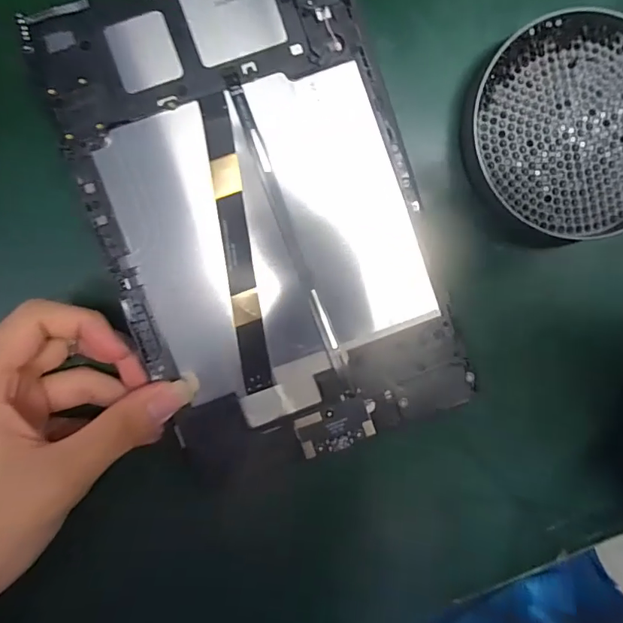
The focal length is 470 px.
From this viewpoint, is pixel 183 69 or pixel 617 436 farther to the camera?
pixel 617 436

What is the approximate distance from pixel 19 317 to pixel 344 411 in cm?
15.7

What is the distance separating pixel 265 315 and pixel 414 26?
0.178m

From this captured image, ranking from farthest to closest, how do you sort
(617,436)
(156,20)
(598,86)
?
(617,436) → (598,86) → (156,20)

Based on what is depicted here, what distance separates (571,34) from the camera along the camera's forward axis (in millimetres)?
241

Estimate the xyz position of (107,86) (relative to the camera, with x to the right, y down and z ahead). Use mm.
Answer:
(-96, -106, 214)

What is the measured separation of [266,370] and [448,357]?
9.2 centimetres

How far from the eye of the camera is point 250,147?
0.223 meters

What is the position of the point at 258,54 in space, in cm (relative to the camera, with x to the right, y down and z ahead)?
(-2.5, -12.4, 21.8)

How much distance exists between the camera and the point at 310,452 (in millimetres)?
244

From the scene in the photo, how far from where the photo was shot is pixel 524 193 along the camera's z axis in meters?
0.252

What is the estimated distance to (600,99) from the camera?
0.247m

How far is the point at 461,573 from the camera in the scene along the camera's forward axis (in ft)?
0.957

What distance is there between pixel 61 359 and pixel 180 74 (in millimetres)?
152

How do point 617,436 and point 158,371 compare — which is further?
point 617,436

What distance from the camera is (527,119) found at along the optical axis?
247mm

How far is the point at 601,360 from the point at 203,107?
0.836ft

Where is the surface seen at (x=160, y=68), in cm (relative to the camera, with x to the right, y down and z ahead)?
(-7.1, -11.5, 21.4)

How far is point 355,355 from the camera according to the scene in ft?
0.791

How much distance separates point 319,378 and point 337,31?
0.168 m

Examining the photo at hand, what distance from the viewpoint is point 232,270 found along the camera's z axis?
230 mm

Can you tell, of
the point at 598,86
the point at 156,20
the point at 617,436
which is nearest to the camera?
the point at 156,20

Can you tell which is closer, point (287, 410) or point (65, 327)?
point (65, 327)
